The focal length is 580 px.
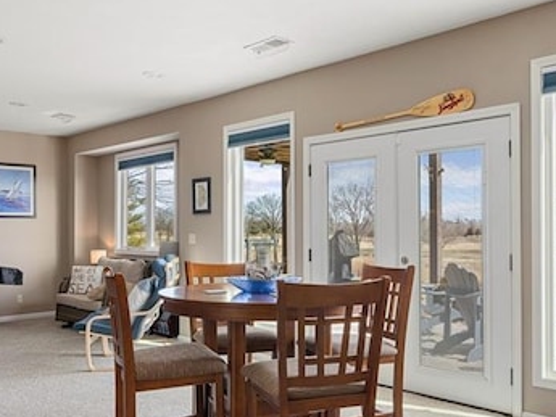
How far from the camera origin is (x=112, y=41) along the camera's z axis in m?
4.17

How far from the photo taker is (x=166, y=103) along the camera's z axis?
244 inches

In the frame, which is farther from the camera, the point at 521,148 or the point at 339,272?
the point at 339,272

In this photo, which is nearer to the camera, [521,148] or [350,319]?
[350,319]

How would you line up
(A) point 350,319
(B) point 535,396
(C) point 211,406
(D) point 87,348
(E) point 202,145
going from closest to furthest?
(A) point 350,319, (C) point 211,406, (B) point 535,396, (D) point 87,348, (E) point 202,145

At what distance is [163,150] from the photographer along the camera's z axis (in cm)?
712

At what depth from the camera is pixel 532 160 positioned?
11.4ft

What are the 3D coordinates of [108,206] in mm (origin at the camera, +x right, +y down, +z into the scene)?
(-2356, -18, 8156)

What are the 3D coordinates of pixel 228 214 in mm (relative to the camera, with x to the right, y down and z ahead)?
(-486, 66, 5697)

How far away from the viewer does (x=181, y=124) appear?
20.6 ft

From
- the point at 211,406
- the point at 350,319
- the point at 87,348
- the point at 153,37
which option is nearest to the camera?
the point at 350,319

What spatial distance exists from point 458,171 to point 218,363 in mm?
2193

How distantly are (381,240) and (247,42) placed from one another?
172 centimetres

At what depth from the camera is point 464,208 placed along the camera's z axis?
12.6 ft

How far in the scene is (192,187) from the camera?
6097 mm

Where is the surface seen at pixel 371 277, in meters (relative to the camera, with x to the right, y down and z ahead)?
(0.53, 0.39, 3.28)

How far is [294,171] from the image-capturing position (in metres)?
4.89

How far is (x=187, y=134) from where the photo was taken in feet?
20.3

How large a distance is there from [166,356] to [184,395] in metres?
1.69

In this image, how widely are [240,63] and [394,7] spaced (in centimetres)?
155

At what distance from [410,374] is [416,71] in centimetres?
214

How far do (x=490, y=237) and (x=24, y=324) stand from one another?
19.3 ft
